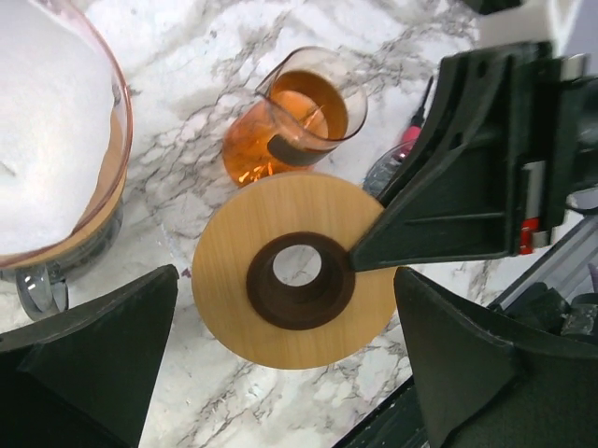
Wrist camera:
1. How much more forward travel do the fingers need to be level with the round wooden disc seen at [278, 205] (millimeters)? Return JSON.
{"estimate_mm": 48}
